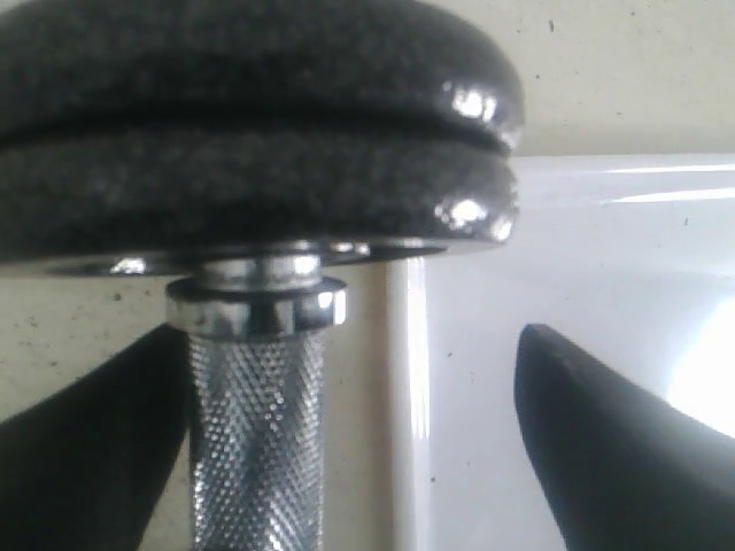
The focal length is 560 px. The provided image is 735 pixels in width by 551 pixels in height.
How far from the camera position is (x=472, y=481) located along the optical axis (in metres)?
0.193

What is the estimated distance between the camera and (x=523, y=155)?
199 mm

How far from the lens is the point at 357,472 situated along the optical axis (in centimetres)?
17.2

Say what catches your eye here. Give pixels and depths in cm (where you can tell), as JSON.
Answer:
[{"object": "knurled bar", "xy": [256, 436]}, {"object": "plate", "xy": [247, 138]}, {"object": "white tray", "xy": [482, 378], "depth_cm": 19.4}]

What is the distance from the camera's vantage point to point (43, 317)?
13.1cm

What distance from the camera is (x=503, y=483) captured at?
0.200 m

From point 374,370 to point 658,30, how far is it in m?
0.178

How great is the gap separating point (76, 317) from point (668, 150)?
0.227m

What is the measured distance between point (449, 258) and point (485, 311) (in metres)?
0.024

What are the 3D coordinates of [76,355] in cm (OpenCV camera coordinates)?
(-6.8, 2.5, 13.4)

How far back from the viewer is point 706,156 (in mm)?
250

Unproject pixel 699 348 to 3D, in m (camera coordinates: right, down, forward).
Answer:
(0.148, 0.043, 0.252)

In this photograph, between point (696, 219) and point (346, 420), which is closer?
point (346, 420)

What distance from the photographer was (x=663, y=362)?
24.0 centimetres

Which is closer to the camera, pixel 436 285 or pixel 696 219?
pixel 436 285

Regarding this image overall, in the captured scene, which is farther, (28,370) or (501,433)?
(501,433)

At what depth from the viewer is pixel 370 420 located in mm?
174

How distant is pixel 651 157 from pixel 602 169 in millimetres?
30
